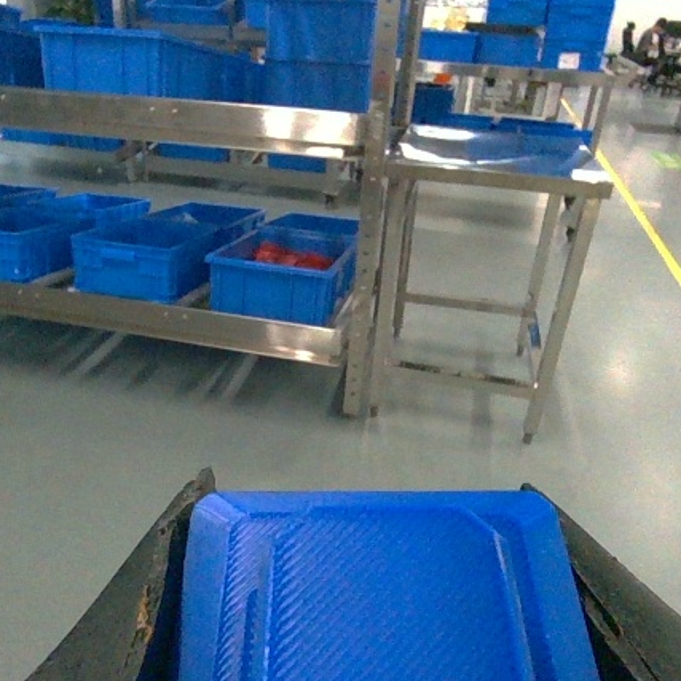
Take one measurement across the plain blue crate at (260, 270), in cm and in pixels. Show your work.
True span ≈ 40.1 cm
Opposite edges: (210, 264), (349, 283)
Apparent span = √((349 - 210)² + (283 - 264)²) = 140 px
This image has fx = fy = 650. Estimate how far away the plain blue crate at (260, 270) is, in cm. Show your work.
Depth = focal length × true span / apparent span = 650 × 40.1 / 140 = 186.2 cm
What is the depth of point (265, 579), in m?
0.070
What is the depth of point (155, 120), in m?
1.544
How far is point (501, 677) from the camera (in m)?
0.065
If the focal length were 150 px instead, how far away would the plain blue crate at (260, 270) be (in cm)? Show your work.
Depth = focal length × true span / apparent span = 150 × 40.1 / 140 = 43.0 cm
